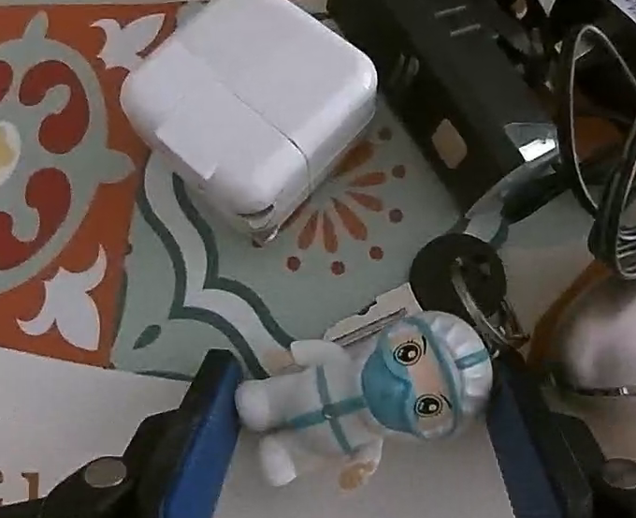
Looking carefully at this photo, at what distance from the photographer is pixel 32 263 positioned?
0.14 meters

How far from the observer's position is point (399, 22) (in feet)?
0.39

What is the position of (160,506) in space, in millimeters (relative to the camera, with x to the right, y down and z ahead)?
(-23, 36, 76)

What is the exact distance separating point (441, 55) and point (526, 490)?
0.291 feet

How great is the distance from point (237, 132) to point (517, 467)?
8.2 centimetres

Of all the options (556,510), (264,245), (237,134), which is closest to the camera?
(556,510)

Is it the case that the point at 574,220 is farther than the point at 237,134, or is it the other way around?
the point at 574,220

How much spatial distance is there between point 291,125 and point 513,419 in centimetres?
7.0

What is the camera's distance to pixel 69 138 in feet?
0.46

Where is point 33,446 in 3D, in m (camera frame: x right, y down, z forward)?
(-0.071, 0.047, 0.126)

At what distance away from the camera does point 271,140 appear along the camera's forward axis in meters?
0.11

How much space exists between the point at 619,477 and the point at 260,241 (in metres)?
0.09

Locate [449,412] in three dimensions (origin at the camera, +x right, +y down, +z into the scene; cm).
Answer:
(2.4, 2.9, 10.4)

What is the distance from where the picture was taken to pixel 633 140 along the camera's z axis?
8.7 cm

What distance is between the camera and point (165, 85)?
113mm

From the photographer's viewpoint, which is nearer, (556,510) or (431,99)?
(556,510)

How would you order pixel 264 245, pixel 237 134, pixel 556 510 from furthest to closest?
pixel 264 245 > pixel 237 134 > pixel 556 510

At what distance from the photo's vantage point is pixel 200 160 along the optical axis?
110 mm

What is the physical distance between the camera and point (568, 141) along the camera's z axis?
3.97 inches

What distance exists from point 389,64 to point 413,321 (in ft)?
0.20

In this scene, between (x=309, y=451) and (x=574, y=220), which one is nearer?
(x=309, y=451)

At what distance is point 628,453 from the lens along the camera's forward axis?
10.5cm

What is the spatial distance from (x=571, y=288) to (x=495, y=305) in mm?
23
